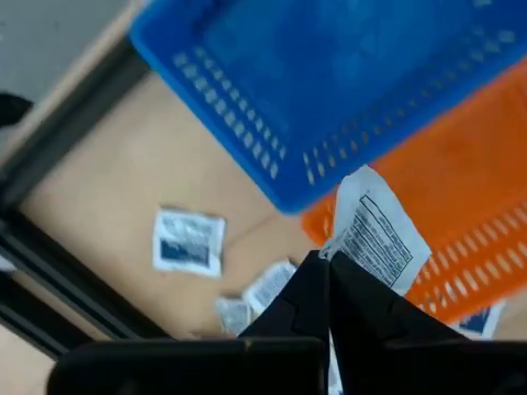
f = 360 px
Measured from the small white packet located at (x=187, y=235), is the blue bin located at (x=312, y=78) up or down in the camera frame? Up
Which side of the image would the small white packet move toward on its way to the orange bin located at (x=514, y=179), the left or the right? Right
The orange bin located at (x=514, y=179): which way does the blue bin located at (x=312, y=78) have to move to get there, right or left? Right
